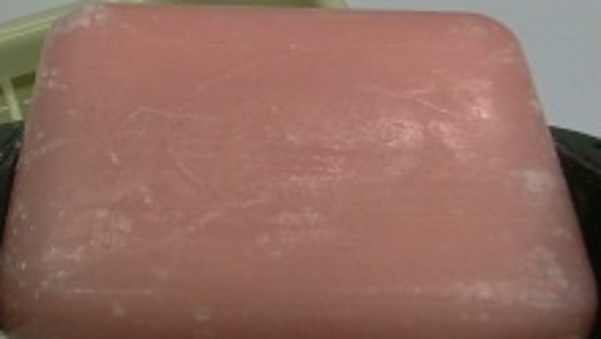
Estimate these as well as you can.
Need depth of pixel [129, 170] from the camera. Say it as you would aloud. seven centimetres
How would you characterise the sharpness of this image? The image is somewhat soft and grainy, with little fine detail.
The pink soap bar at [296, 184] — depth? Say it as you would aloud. eight centimetres
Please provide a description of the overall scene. A pink, rounded rectangular block resembling a bar of soap fills most of the view, and its surface bears whitish marks and fine scratches. Dark shapes are visible at the left and right edges. Behind the block, a pale yellow-green object appears at the upper left against a plain greyish background.
